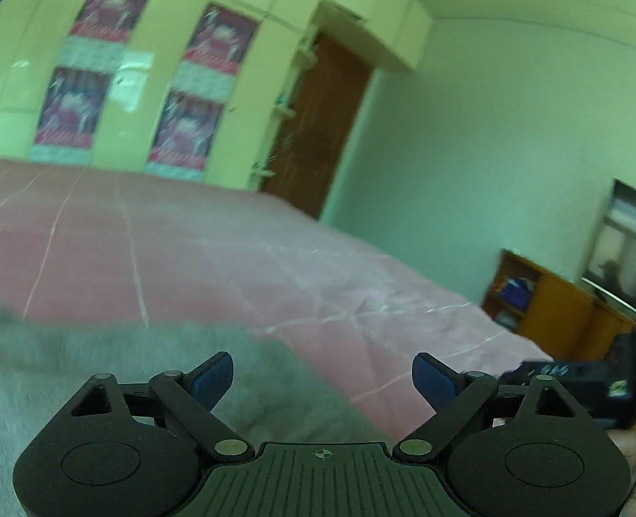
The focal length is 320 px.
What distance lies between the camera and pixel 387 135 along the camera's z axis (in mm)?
2768

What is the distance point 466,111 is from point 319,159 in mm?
1422

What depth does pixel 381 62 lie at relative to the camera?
8.545 ft

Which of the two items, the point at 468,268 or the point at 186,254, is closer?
the point at 186,254

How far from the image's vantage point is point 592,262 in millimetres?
1613

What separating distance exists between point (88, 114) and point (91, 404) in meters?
1.791

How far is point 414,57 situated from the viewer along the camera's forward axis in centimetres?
245.7

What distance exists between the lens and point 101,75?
1139mm

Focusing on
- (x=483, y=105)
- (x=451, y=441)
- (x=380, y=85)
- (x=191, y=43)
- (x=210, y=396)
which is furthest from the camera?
(x=380, y=85)

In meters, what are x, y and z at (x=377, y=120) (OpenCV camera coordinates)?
(0.570, -1.363, 2.848)

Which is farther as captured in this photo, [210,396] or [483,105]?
[483,105]

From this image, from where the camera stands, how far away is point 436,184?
2458 mm

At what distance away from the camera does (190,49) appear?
139.1 centimetres

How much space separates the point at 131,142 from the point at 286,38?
3.843 feet

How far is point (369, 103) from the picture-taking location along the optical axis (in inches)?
113.80

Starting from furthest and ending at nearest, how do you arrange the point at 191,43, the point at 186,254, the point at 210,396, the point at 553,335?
the point at 553,335
the point at 191,43
the point at 186,254
the point at 210,396

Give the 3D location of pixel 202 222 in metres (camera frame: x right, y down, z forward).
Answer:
(-0.287, -0.092, 0.748)

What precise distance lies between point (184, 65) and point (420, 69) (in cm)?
215.4

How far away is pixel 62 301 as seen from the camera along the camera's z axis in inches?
10.86

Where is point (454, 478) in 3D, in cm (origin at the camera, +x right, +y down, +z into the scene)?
(2.6, 4.2, 4.5)

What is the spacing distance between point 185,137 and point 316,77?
4.591ft

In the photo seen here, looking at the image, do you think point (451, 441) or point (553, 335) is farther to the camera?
point (553, 335)

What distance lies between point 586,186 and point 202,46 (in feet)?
8.839
